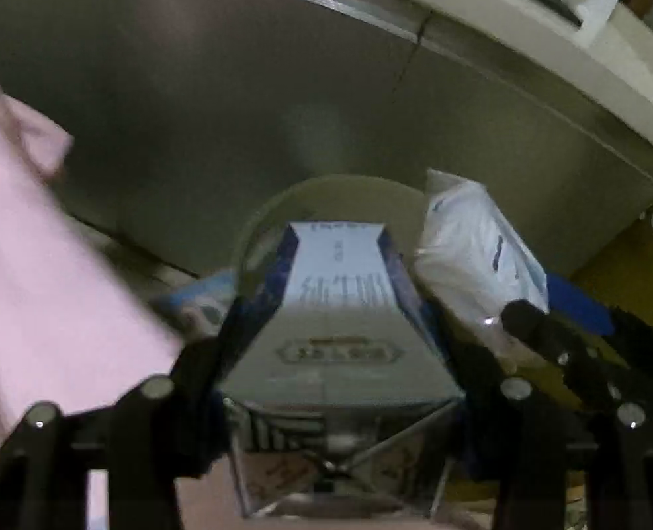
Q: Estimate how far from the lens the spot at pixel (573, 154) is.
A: 38.5cm
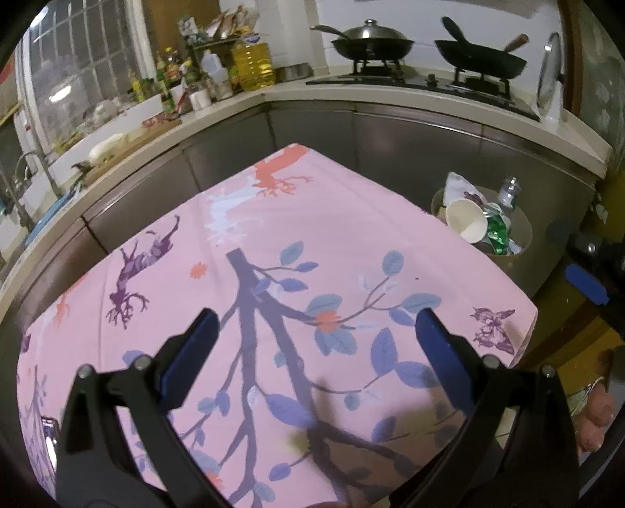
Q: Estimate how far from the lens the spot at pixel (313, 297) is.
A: 27.3cm
